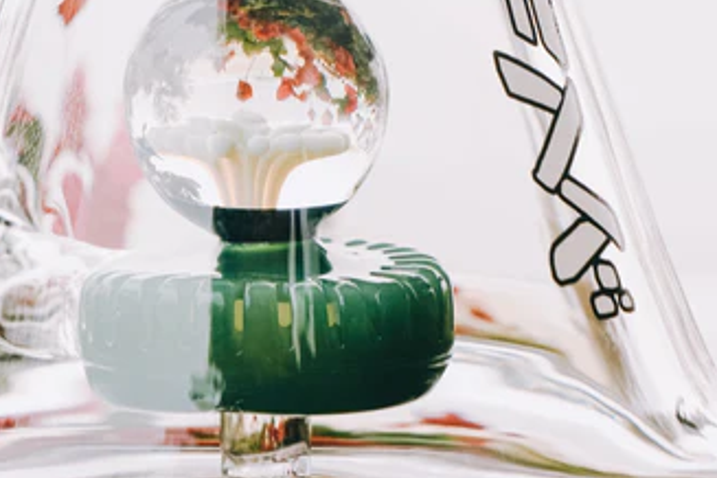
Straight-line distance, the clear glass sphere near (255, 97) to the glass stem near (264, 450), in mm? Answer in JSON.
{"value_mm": 38}
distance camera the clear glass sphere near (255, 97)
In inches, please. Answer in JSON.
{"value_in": 12.5}
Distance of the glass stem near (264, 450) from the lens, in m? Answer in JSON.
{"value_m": 0.329}
